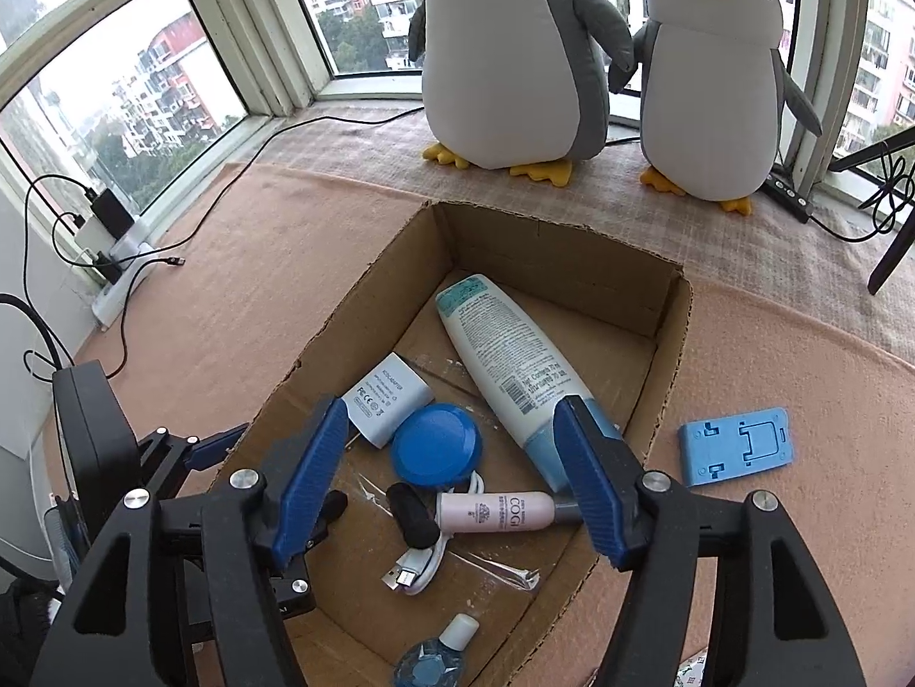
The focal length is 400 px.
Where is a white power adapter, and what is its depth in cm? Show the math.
Position in the image: (386, 396)
Endpoints: (356, 427), (415, 372)
Size in pixels = sqrt((415 - 356)**2 + (427 - 372)**2) = 81 px
Actual size ~ 4.6 cm
Depth = focal length * actual size / size in pixels = 400 * 4.6 / 81 = 22.7 cm
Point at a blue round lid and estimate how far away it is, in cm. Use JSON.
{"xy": [438, 446], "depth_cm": 19.5}
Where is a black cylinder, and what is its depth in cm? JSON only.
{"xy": [412, 514], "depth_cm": 16.8}
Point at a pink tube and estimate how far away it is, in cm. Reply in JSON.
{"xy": [499, 510], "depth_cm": 16.1}
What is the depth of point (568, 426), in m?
0.100
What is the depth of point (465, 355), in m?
0.220
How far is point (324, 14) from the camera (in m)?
0.464
